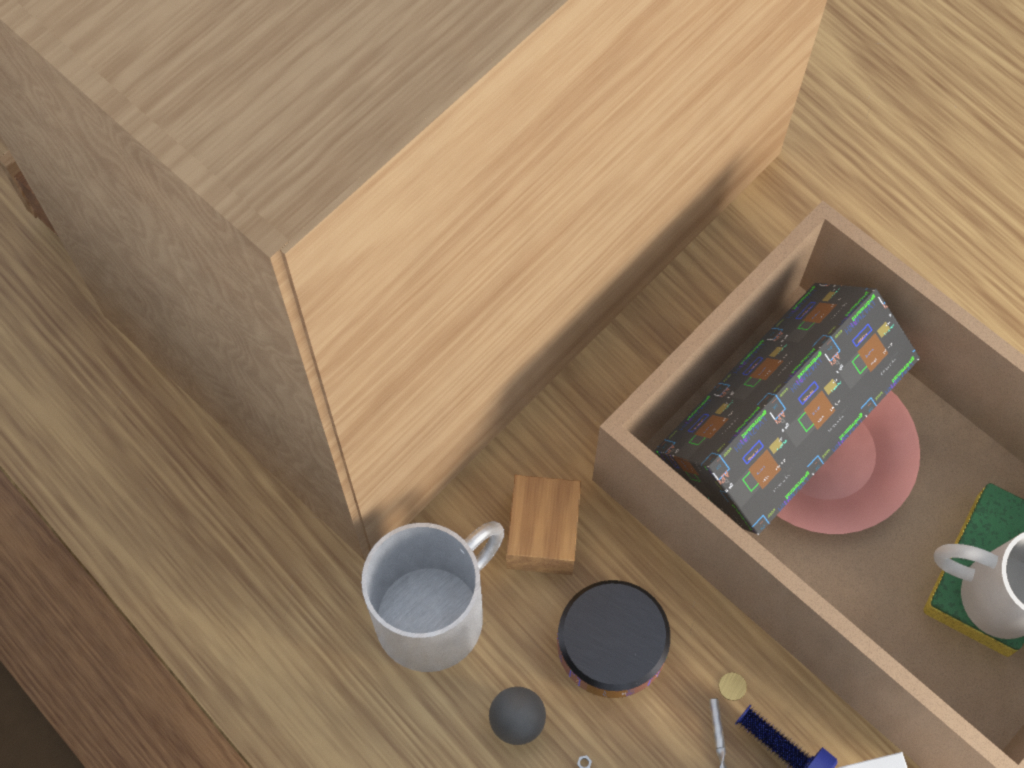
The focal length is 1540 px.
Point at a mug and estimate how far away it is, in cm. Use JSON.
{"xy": [990, 585], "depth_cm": 110.9}
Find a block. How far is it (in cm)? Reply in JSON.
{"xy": [543, 525], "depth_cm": 118.4}
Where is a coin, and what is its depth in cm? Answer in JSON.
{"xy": [732, 686], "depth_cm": 117.6}
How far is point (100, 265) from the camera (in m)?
1.121
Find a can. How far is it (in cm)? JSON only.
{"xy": [613, 638], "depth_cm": 115.7}
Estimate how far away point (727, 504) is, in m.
1.149
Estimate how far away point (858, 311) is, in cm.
116.6
